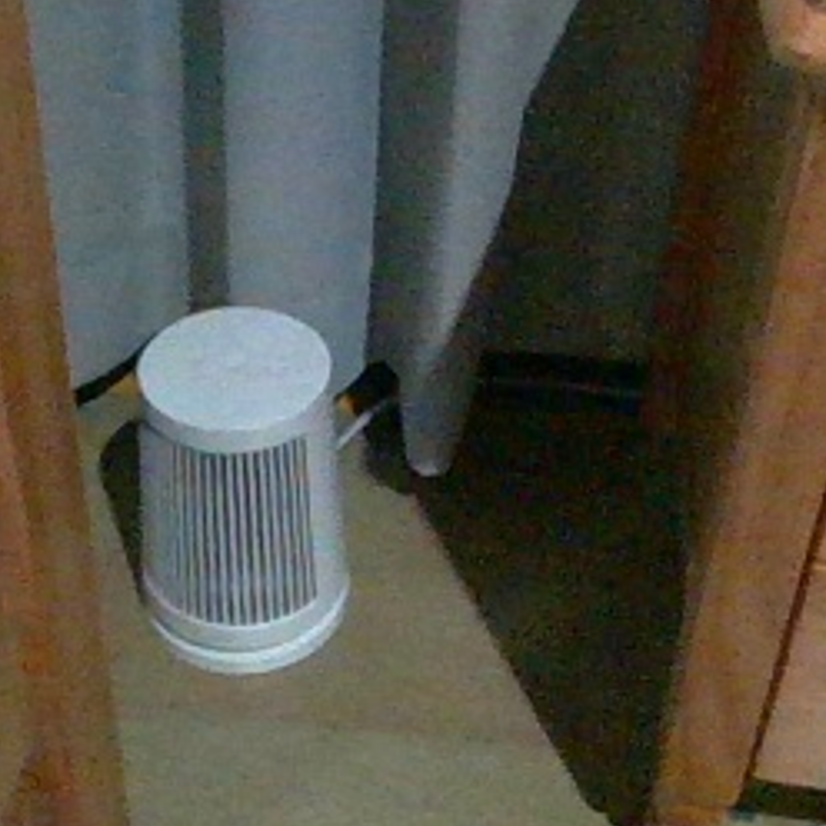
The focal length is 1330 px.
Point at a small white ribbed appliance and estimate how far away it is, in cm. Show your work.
Location: (244, 581)
Opposite edges: (238, 307), (248, 670)
Apparent span = √((248 - 238)² + (670 - 307)²) = 363 px
True span ≈ 22.6 cm
Depth = focal length · true span / apparent span = 1330 · 22.6 / 363 = 82.8 cm
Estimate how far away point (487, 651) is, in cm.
84.0
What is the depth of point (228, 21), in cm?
79.8
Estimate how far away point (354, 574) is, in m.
0.892
